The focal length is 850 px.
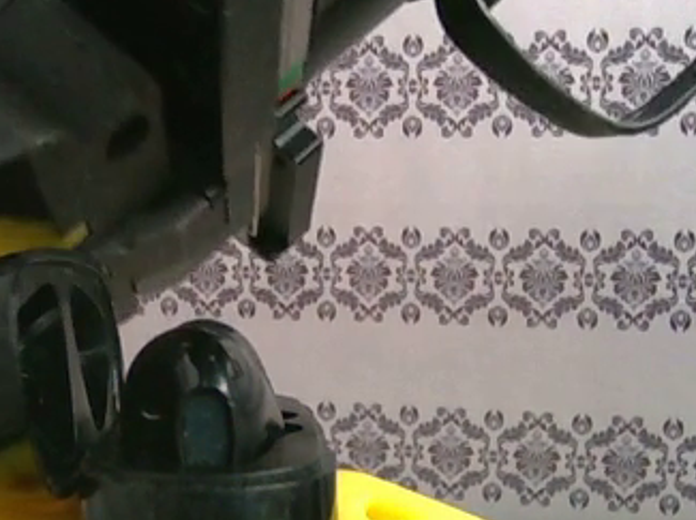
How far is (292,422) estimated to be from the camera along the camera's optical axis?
0.072 m

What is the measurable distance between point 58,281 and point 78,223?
0.84 inches

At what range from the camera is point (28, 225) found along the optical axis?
0.080 m

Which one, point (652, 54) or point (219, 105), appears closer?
point (219, 105)

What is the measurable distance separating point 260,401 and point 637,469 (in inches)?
24.45

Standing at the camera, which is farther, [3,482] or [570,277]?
[570,277]

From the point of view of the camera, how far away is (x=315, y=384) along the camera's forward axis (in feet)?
2.091

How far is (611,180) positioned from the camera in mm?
598

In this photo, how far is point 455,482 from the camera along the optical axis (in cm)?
64.6

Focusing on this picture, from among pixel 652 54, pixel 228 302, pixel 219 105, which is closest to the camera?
pixel 219 105

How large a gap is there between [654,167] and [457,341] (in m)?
0.176

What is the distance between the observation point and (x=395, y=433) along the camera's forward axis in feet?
2.105

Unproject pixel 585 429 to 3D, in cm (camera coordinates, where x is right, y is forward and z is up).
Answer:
(16.4, 63.4, -11.8)

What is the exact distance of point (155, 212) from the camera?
3.93 inches

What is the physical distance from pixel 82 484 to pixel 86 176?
32mm

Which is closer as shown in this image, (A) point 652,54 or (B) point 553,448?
(A) point 652,54

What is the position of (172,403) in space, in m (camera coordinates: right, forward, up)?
(-0.013, 0.064, -0.011)

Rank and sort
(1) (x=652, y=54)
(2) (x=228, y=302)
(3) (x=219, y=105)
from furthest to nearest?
(2) (x=228, y=302)
(1) (x=652, y=54)
(3) (x=219, y=105)

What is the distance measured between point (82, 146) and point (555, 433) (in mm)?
597

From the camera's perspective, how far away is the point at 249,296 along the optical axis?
62.4 cm

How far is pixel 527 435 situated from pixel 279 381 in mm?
181

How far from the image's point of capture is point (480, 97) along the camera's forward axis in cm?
59.0

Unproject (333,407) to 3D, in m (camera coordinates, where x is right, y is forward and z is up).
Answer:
(-0.013, 0.640, -0.109)
